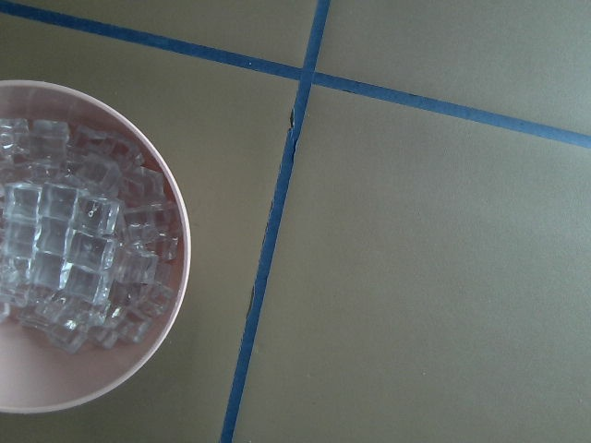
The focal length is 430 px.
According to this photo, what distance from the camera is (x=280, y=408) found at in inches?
14.31

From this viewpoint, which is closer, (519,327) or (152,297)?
(152,297)

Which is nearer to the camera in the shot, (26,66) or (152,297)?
(152,297)

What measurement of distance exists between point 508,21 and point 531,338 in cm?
26.9

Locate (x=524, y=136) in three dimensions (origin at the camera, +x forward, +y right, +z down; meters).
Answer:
(0.359, 0.192, -0.071)

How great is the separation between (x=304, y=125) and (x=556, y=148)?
0.214 m

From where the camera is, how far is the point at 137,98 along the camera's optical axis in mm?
349

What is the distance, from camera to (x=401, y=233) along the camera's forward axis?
0.360m

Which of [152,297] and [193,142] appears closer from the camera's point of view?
[152,297]

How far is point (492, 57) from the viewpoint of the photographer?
0.355 meters

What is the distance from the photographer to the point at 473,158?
35.9cm

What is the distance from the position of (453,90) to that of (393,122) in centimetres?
5.6

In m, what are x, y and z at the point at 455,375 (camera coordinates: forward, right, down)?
(0.367, 0.137, 0.133)

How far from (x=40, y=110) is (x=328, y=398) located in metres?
0.312

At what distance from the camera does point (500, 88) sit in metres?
0.356

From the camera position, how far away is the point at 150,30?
1.138 ft

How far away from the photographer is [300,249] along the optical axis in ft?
1.175

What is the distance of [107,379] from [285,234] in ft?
0.546

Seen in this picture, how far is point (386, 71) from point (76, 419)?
0.391 m

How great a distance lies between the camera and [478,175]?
359mm

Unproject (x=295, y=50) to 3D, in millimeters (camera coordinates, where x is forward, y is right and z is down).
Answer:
(351, -1, -140)
